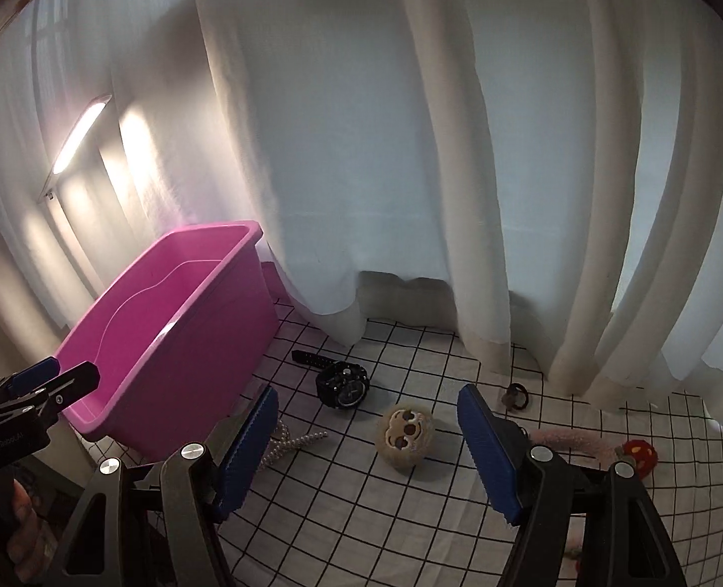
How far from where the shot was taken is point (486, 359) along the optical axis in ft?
1.237

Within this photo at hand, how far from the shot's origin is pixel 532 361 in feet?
1.268

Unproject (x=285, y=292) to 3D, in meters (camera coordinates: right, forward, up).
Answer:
(-0.140, 0.562, 0.002)

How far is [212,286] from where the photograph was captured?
0.323 m

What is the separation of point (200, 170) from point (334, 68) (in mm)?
281

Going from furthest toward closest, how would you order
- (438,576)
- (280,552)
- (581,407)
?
1. (581,407)
2. (280,552)
3. (438,576)

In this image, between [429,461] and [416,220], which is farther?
[416,220]

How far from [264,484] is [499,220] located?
0.387m

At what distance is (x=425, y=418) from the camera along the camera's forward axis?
31.8cm

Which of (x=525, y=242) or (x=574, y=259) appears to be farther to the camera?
(x=525, y=242)

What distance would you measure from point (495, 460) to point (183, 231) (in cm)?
55.9

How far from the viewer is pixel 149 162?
38.3 cm

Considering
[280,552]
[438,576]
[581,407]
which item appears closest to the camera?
[438,576]

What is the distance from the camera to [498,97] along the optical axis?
0.240 metres

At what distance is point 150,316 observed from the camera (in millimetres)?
461

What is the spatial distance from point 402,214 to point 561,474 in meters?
0.356

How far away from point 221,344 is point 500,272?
33.6cm

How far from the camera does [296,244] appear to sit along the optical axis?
364mm

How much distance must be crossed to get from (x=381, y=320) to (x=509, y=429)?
0.416m

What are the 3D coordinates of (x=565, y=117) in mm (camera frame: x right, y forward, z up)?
(195, 215, 176)

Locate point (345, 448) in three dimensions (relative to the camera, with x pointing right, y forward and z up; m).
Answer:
(-0.020, 0.341, -0.187)

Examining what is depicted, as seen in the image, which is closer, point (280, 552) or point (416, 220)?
point (280, 552)

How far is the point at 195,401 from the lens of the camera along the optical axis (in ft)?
1.065
